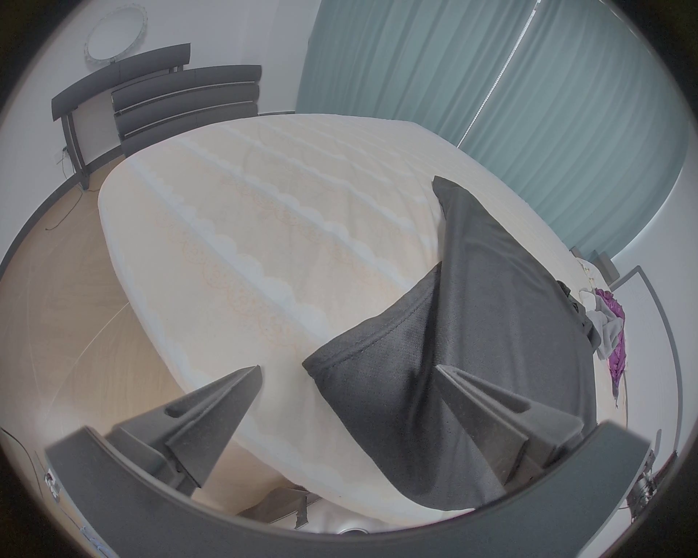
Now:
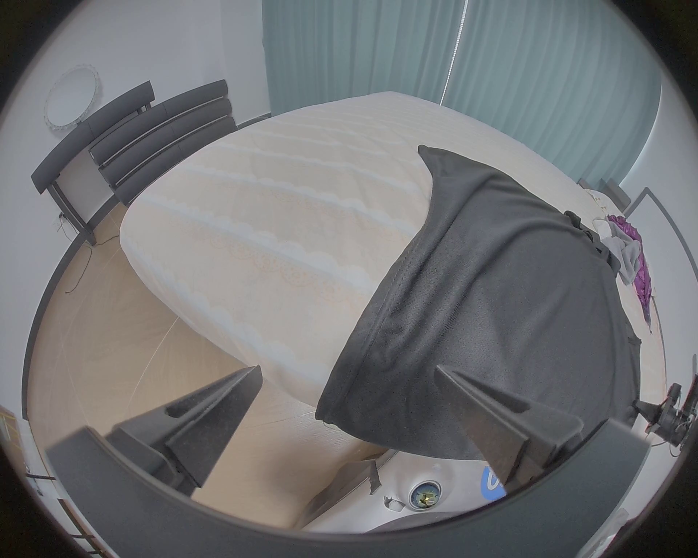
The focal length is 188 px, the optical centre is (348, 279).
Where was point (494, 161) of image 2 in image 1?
[495, 213]
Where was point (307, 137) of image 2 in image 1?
[314, 144]
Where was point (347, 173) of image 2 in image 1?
[341, 192]
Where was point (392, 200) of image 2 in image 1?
[382, 235]
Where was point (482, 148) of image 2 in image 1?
[487, 199]
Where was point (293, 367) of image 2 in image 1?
hidden
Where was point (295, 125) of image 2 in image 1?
[307, 128]
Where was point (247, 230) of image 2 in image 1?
[209, 230]
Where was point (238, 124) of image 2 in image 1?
[259, 113]
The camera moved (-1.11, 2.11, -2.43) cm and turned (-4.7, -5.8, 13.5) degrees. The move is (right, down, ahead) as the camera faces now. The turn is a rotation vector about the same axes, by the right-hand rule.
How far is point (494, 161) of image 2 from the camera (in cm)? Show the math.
Match in image 1: (495, 213)
Lens distortion: too large to triangulate
Depth by eye ≈ 33.8 cm
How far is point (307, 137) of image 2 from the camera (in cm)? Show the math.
Match in image 1: (314, 144)
Lens distortion: too large to triangulate
Depth by eye ≈ 28.5 cm
